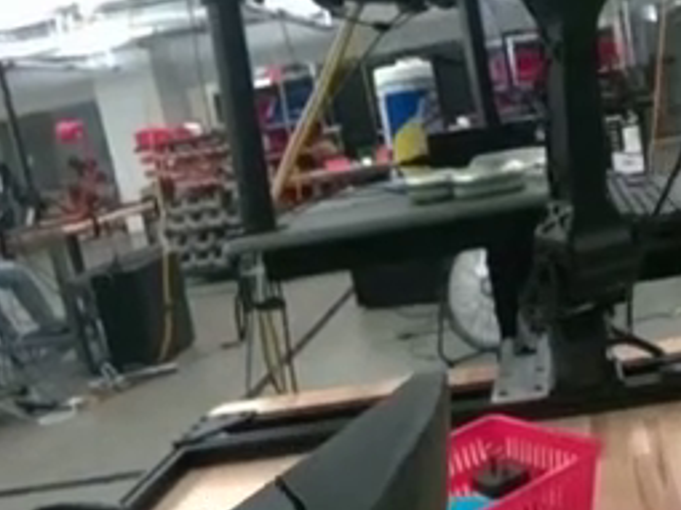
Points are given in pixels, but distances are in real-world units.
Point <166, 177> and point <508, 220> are 3.02 metres apart.
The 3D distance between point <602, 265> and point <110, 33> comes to 4.24 metres.
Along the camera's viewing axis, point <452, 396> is 0.76 metres out.
